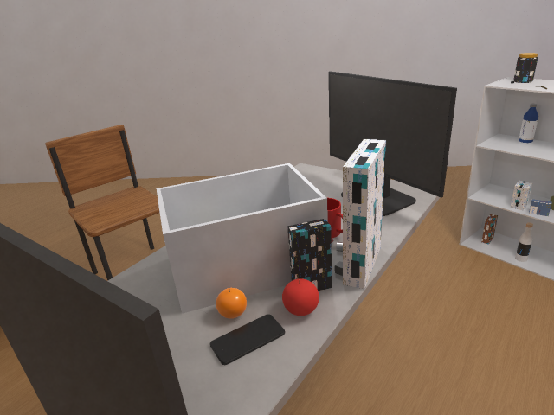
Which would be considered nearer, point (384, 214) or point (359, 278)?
point (359, 278)

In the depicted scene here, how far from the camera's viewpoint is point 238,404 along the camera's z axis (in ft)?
2.352

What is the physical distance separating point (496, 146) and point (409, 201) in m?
1.117

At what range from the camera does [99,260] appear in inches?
102.56

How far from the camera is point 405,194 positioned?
138.4 cm

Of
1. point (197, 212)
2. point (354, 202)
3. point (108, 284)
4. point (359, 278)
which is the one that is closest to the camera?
point (108, 284)

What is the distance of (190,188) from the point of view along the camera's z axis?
108.6 cm

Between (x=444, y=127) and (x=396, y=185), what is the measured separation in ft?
1.400

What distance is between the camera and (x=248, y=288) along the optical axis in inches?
38.36

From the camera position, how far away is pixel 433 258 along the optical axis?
7.696ft

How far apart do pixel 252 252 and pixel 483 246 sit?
1971mm

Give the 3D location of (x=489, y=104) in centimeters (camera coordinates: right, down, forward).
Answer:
(112.6, -54.8, 210.9)

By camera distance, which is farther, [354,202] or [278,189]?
[278,189]

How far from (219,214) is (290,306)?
388 millimetres

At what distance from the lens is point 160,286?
1.043 meters

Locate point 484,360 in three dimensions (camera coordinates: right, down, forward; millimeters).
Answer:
(878, 647, 1685)

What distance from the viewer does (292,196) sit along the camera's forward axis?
1.170 meters
